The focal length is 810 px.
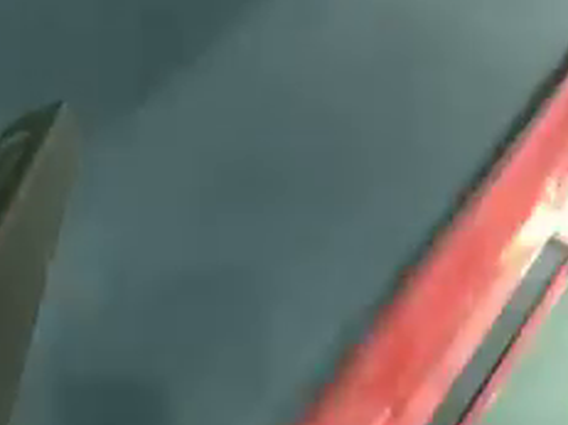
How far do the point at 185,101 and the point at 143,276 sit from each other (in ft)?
0.283

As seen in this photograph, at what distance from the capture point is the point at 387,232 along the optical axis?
0.322 metres

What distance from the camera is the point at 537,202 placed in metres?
0.360

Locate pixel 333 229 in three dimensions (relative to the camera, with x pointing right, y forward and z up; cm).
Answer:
(2.0, 32.4, -0.7)

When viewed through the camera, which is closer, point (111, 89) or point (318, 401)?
point (318, 401)

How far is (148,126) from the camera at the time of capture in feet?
1.158

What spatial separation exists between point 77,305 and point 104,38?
136mm

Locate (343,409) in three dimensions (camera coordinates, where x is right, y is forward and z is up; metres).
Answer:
(0.022, 0.292, -0.070)

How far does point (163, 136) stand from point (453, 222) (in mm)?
128

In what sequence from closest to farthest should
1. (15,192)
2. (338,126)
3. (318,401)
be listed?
(15,192) → (318,401) → (338,126)

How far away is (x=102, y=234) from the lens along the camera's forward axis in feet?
1.070

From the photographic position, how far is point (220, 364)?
297 millimetres

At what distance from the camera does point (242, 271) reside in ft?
1.037

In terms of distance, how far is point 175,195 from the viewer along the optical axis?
33.4 centimetres

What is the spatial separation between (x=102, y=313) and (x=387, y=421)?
0.116 meters

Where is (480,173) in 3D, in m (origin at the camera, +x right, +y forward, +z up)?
(0.083, 0.336, 0.016)

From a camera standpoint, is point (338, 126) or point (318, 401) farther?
point (338, 126)

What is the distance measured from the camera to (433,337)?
0.324 meters

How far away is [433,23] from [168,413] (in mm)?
217

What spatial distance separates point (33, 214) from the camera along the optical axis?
0.106m

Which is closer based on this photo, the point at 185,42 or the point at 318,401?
the point at 318,401

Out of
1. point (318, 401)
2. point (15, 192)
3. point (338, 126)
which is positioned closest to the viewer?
point (15, 192)
